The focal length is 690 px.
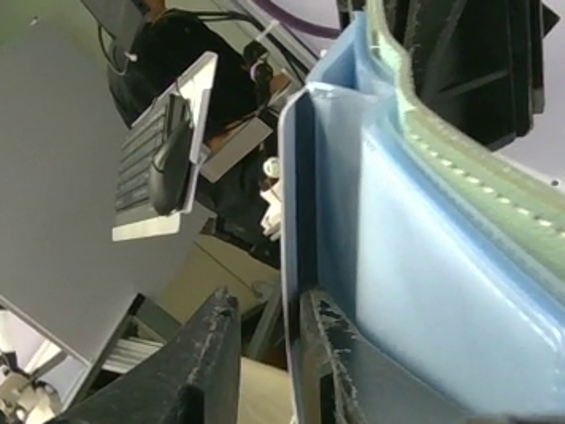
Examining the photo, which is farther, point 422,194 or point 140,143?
point 140,143

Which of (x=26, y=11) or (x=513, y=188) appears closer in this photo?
(x=513, y=188)

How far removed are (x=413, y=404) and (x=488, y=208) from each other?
0.03 m

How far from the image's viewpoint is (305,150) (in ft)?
0.44

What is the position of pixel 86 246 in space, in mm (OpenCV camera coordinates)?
(-663, 118, 2314)

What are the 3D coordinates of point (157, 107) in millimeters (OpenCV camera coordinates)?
(-161, -135, 883)

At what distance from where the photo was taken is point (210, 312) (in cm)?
12.4

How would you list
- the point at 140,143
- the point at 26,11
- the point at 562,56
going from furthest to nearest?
the point at 26,11 → the point at 140,143 → the point at 562,56

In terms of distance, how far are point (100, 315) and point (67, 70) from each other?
90.4 cm

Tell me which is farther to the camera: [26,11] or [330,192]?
[26,11]

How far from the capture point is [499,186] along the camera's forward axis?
0.09m

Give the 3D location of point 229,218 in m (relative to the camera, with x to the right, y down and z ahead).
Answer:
(-0.131, 0.015, 1.686)

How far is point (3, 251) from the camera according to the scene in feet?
7.04

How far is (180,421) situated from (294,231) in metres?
0.07

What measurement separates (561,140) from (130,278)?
182.9cm

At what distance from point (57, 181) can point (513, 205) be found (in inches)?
93.44

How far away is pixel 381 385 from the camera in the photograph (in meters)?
0.09

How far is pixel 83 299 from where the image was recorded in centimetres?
225.5

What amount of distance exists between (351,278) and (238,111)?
77.7cm

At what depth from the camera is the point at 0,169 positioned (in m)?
2.22

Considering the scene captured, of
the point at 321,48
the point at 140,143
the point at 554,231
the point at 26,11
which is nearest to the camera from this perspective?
the point at 554,231

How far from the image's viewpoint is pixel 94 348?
2224mm

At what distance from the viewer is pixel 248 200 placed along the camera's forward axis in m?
1.60
